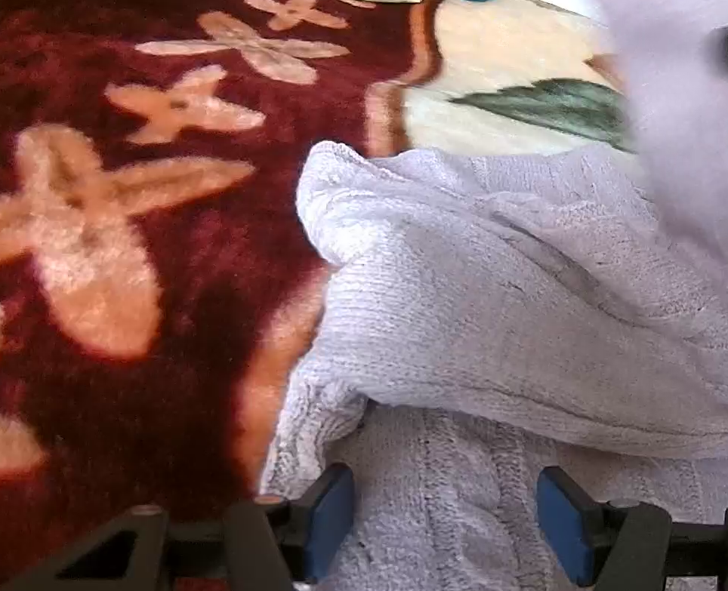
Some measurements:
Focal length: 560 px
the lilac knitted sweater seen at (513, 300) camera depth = 0.18m
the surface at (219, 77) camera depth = 0.36m
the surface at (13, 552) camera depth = 0.13m
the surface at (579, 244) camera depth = 0.19m
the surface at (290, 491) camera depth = 0.15m
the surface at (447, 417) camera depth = 0.18m
